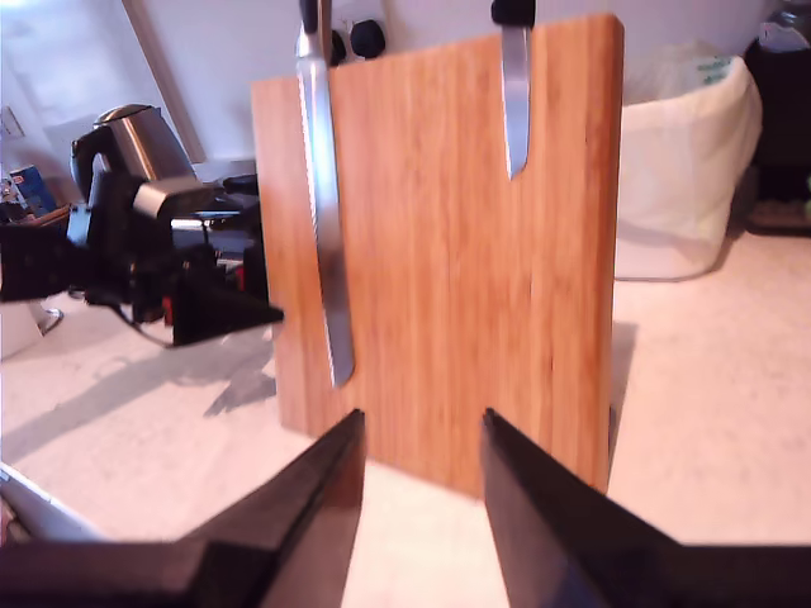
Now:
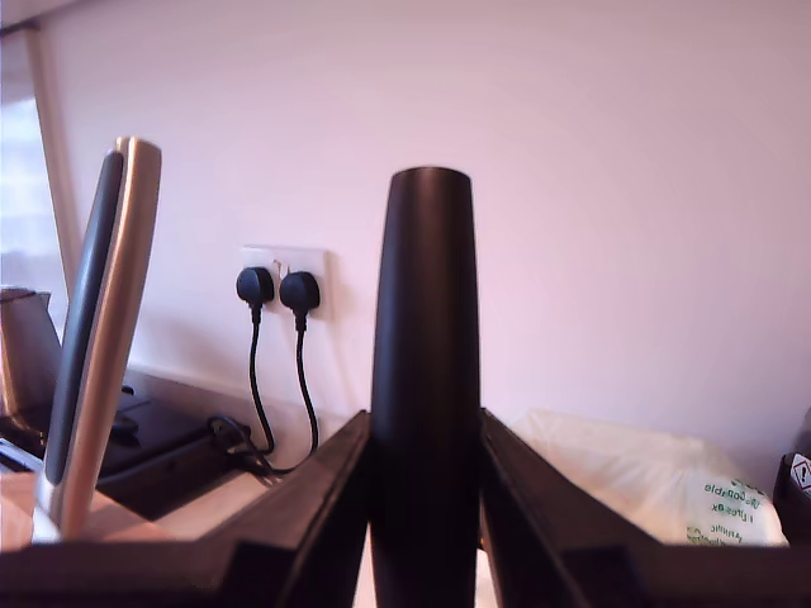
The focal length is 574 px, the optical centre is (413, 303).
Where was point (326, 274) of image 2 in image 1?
[385, 15]
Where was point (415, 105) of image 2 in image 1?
out of view
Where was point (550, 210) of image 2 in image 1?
out of view
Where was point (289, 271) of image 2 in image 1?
[354, 24]
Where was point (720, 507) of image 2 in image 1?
[708, 77]
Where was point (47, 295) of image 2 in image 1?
[159, 109]
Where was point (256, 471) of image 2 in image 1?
hidden
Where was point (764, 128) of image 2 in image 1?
out of view
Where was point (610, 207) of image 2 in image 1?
out of view
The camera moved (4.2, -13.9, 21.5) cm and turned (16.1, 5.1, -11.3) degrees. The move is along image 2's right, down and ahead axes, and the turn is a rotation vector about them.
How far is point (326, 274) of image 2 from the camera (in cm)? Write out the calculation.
In image 1: (385, 15)
Lens distortion: small
Corrected for the turn = (385, 15) rotated by (-16.1, -5.1, 11.3) degrees = (376, 190)
Disparity in y = 190 - 274 = -84 px
Pixels from centre = 190 - 303 = -113 px
Depth = (focal length × move down - pixels from centre × move ahead) / disparity = (574 × (-13.9) - (-113) × 21.5) / (-84) = (-7978.6 - (-2429.5)) / (-84) = -5549.1 / (-84) = 66.1 cm
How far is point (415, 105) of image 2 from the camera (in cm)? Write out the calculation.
In image 1: out of view, so can't triangulate
Estimated depth ≈ 56.3 cm
